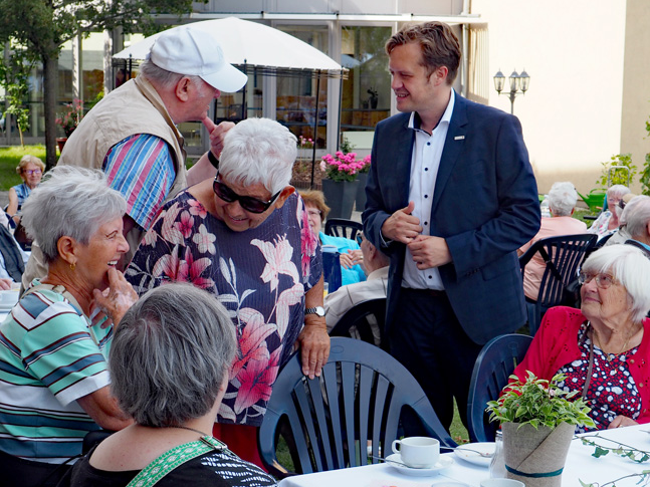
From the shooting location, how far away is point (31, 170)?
8.78m

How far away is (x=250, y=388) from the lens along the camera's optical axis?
2762mm

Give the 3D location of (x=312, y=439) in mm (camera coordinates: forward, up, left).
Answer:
(2716, -577, 36)

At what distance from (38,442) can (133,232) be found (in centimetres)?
78

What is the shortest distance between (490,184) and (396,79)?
1.65 ft

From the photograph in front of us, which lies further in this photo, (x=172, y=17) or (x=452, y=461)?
(x=172, y=17)

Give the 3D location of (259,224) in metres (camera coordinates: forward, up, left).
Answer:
(2.80, 0.06, 0.20)

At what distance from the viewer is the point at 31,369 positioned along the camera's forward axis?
2.39m

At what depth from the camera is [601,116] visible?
17301 millimetres

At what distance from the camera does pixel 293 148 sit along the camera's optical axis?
2746 mm

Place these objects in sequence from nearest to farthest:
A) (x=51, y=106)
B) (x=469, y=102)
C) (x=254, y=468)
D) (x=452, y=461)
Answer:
(x=254, y=468)
(x=452, y=461)
(x=469, y=102)
(x=51, y=106)

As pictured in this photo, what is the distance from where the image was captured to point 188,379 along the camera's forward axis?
166 centimetres

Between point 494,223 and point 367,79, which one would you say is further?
point 367,79

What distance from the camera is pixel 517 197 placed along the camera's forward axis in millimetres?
3249

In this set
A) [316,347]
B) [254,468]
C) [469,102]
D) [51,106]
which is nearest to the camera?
[254,468]

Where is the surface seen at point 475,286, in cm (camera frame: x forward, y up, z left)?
(328, -15, -54)

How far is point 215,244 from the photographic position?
2.73 m

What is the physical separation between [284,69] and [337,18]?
261 cm

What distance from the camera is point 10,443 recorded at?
2.43m

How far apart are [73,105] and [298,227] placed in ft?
66.0

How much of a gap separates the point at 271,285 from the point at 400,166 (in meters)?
0.86

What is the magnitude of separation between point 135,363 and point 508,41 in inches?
767

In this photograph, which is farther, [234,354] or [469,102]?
[469,102]
